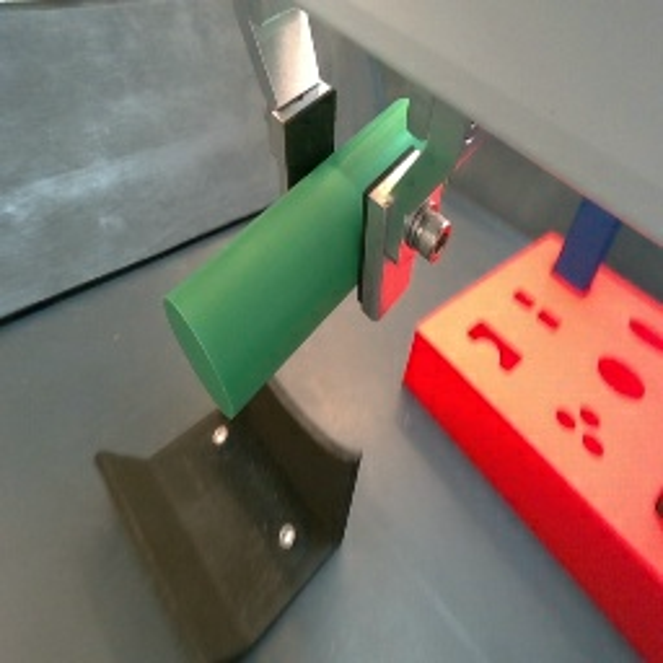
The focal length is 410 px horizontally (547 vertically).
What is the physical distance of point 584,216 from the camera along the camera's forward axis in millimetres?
361

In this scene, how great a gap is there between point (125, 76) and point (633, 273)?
0.582 metres

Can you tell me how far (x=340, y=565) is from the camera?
25.9 cm

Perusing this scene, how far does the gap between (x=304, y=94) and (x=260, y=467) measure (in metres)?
0.201

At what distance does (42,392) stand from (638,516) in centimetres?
41.8

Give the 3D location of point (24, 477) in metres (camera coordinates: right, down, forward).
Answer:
(-0.201, 0.074, 0.268)

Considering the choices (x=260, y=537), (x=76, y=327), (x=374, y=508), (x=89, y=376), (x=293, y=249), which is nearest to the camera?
(x=293, y=249)

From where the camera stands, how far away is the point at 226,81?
48.2 cm

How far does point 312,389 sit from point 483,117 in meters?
0.282

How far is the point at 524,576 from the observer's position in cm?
26.9

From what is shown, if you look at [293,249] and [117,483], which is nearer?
[293,249]

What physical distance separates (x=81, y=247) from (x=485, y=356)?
36.5 centimetres

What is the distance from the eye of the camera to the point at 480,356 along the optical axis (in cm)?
31.5

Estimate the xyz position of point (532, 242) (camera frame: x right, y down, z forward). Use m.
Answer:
(0.275, -0.088, 0.530)

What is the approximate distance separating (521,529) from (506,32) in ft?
0.955

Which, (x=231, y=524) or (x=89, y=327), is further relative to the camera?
(x=89, y=327)

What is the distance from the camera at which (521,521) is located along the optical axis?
0.960ft

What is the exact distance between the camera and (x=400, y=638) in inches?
9.41

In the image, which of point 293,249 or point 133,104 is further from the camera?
point 133,104

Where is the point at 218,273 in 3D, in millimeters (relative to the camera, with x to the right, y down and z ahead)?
(-31, -13, 118)

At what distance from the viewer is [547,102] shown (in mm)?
62

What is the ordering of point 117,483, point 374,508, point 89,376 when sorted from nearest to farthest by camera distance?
point 117,483 → point 374,508 → point 89,376

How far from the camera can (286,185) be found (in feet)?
0.490
